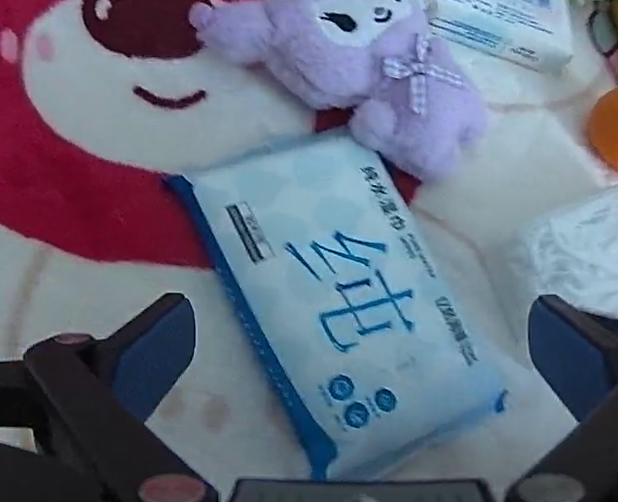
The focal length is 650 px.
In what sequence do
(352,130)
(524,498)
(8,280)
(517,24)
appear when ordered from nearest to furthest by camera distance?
1. (524,498)
2. (8,280)
3. (352,130)
4. (517,24)

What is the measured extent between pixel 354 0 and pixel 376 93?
0.124ft

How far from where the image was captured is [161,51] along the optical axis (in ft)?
0.783

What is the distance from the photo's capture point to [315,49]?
0.736ft

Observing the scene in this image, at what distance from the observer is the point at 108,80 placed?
0.229m

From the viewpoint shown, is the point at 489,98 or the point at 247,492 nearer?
the point at 247,492

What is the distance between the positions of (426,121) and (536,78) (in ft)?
0.330

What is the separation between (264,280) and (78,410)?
125 millimetres

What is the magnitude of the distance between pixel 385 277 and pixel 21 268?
0.407 ft

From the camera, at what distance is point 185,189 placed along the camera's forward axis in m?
0.217

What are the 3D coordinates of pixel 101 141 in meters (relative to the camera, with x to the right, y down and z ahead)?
(-0.075, -0.038, 0.222)

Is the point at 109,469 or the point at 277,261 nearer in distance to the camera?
the point at 109,469

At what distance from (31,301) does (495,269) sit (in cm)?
17.5

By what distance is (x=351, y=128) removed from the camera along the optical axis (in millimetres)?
239

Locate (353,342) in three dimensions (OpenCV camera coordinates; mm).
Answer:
(14, 29, 205)

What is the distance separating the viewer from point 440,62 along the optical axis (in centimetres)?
24.7

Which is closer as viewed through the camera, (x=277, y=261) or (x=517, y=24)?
(x=277, y=261)

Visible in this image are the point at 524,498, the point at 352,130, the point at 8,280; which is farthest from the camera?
the point at 352,130

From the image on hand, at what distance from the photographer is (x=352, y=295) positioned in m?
0.214

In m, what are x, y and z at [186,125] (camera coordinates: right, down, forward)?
(-0.046, -0.046, 0.234)

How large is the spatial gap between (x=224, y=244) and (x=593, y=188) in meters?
0.180

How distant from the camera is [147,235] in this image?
21.7 centimetres

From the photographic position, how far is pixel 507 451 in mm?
228
